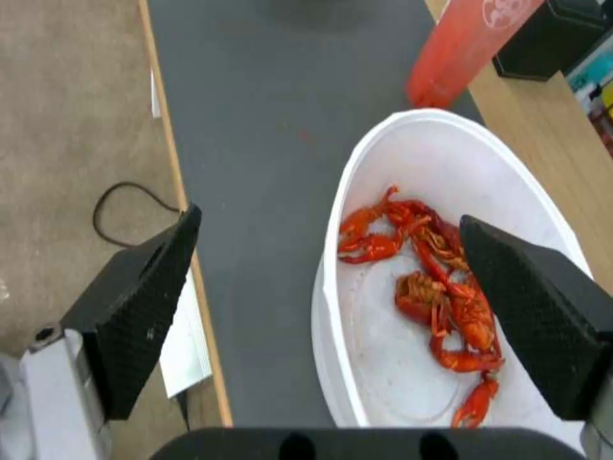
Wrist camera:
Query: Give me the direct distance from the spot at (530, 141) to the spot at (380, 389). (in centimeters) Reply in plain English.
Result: In the real scene, the spot at (530, 141) and the spot at (380, 389) are separated by 39.7 cm, point to point.
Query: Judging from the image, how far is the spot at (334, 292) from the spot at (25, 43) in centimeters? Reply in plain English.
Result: The estimated distance from the spot at (25, 43) to the spot at (334, 292) is 146.1 cm.
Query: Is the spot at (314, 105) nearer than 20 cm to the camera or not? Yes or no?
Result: No
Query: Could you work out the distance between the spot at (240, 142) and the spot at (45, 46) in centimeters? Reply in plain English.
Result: From the spot at (240, 142) to the spot at (45, 46) it is 128.1 cm.
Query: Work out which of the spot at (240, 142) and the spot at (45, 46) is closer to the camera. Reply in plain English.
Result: The spot at (240, 142) and the spot at (45, 46) differ in depth, and the closer of them is the spot at (240, 142).
